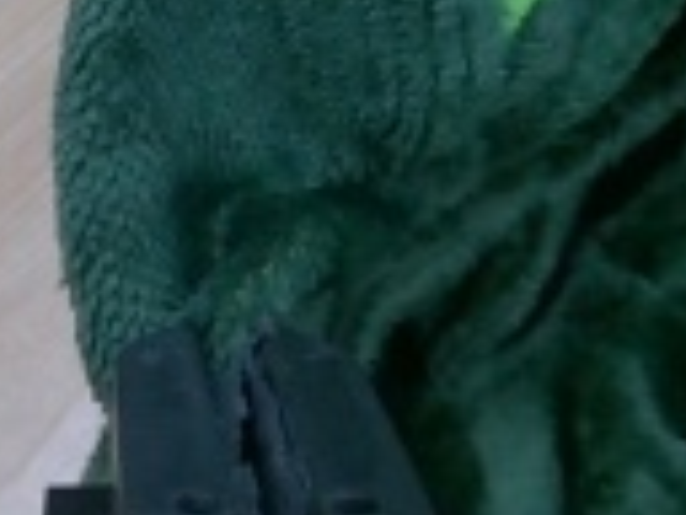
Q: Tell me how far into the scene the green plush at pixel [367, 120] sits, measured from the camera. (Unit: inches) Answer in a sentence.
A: From where the picture was taken, the green plush at pixel [367, 120] is about 4 in away.
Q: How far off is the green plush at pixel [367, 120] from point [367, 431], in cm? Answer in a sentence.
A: A string stretched from point [367, 431] to the green plush at pixel [367, 120] would measure 3 cm.
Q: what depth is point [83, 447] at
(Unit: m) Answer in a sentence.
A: The camera sees point [83, 447] at a depth of 0.20 m.
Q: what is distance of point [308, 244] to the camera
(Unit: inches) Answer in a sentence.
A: The estimated depth of point [308, 244] from the camera is 4 in.
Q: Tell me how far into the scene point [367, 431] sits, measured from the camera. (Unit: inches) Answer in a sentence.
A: The camera sees point [367, 431] at a depth of 4 in.
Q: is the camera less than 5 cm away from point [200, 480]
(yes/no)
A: no
